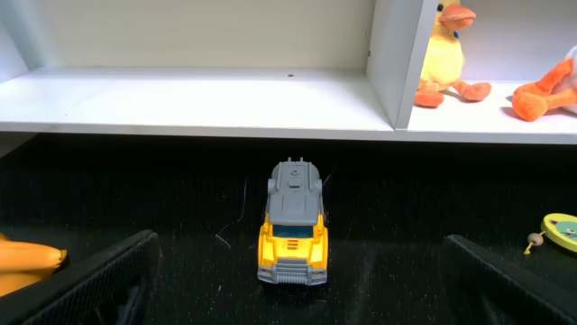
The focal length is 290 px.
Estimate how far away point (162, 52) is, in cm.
46.1
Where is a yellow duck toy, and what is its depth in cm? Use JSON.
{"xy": [455, 17], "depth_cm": 31.6}
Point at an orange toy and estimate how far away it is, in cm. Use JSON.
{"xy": [550, 94], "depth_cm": 31.4}
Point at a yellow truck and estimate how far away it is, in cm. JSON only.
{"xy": [293, 236], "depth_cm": 23.4}
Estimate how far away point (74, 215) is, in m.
0.33
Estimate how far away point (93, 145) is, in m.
0.46
